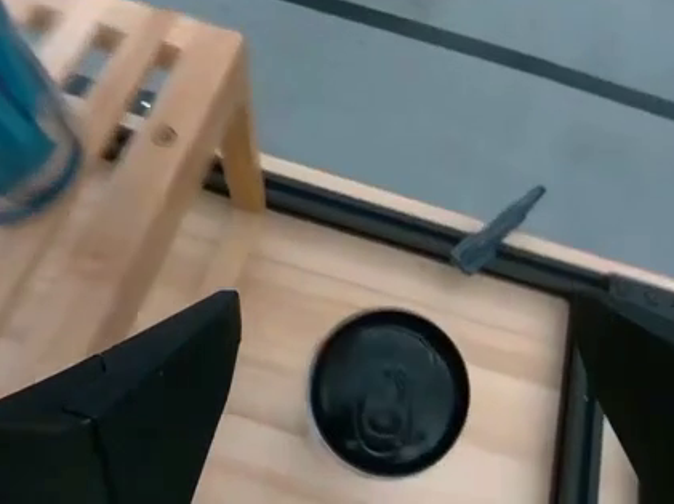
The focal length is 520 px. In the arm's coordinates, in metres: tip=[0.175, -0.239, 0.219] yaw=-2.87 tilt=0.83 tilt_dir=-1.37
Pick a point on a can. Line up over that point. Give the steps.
Can: at (388, 381)
Going straight down, the gripper lands at: (374, 376)
Error right in the picture ≈ 0.005 m
Error up in the picture ≈ -0.001 m
Picture right, in the arm's axes = (cos(yaw), sin(yaw)) = (cos(-2.87), sin(-2.87)) = (-0.963, -0.268)
Picture up, in the arm's axes = (-sin(yaw), cos(yaw)) = (0.268, -0.963)
Move = error right × picture right + error up × picture up = 0.005 × (-0.963, -0.268) + (-0.001) × (0.268, -0.963) = (-0.005, 0.000) m
Target = tip + move = (0.175, -0.239) + (-0.005, 0.000) = (0.170, -0.239) m
Length of the move = √((-0.005)² + 0.000²) = 0.005 m
Lined up to begin with (within 0.02 m)? 0.005 < 0.02, so yes
